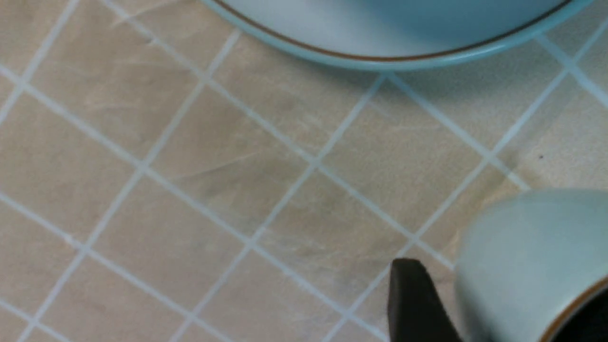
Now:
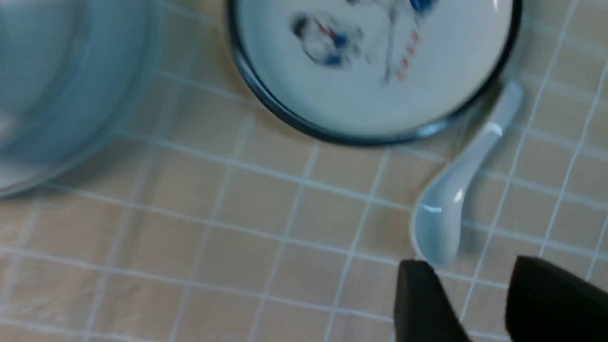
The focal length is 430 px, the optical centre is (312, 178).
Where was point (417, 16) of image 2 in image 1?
out of view
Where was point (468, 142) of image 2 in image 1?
out of view
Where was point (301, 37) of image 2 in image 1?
out of view
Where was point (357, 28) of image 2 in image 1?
out of view
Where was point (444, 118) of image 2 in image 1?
out of view
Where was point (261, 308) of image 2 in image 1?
out of view
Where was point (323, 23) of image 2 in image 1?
out of view
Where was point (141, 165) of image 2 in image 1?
[531, 98]
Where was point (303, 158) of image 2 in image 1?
out of view
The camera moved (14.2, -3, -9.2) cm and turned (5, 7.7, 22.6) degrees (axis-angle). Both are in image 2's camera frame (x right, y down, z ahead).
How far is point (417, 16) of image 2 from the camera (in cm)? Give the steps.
Match in image 1: out of view, so can't triangulate
Depth ~ 28.0 cm
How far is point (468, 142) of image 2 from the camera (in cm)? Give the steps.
Match in image 1: out of view, so can't triangulate
Depth ~ 30.0 cm
